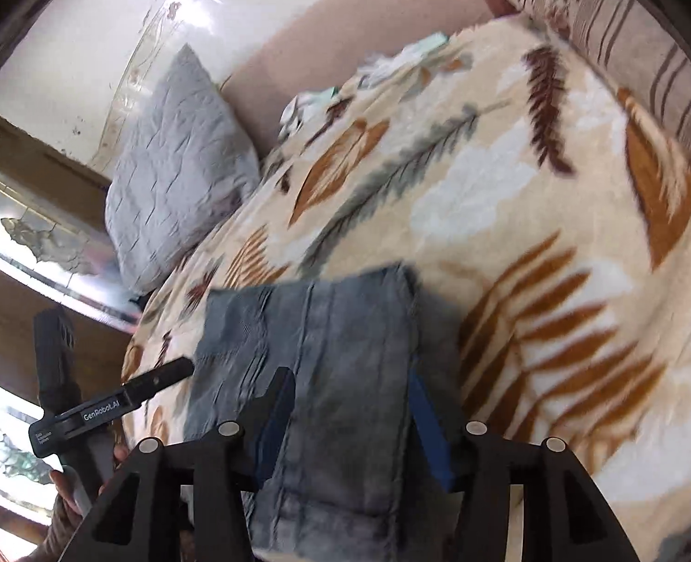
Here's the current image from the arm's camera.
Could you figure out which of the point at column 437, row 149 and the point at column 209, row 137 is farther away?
The point at column 209, row 137.

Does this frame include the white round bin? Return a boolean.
False

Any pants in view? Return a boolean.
True

